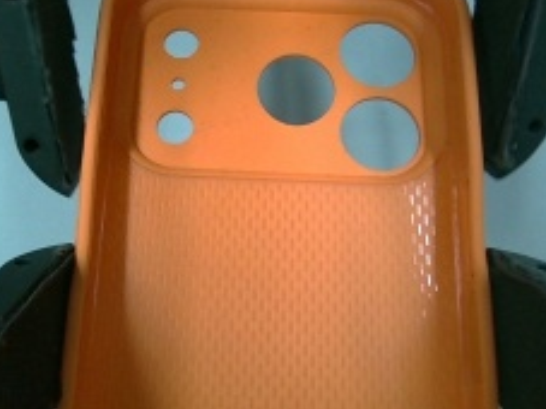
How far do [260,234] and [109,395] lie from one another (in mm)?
37

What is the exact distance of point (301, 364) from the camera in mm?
86

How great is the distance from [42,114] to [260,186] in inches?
1.82

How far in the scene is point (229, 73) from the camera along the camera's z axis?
100 mm

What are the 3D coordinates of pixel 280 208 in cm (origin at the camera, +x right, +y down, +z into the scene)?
(0.1, 0.1, 9.4)

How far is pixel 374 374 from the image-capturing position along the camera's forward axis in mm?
86

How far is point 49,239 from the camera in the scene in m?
0.184

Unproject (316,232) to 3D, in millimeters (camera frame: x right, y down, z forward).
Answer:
(7, 5, 93)

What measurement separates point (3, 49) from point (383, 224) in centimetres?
7.7

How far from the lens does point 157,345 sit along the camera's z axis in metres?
0.085

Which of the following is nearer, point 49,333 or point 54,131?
point 49,333

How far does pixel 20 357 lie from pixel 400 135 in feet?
0.552

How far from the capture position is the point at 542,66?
0.104m

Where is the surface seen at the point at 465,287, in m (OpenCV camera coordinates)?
(0.032, 0.014, 0.089)

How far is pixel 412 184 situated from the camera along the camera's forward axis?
96mm

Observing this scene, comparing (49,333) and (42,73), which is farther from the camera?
(42,73)

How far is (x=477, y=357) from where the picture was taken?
0.276ft

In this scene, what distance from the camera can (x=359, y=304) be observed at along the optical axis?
3.53 inches

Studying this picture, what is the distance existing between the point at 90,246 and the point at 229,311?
1.02 inches

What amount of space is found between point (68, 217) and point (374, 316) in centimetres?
13.5
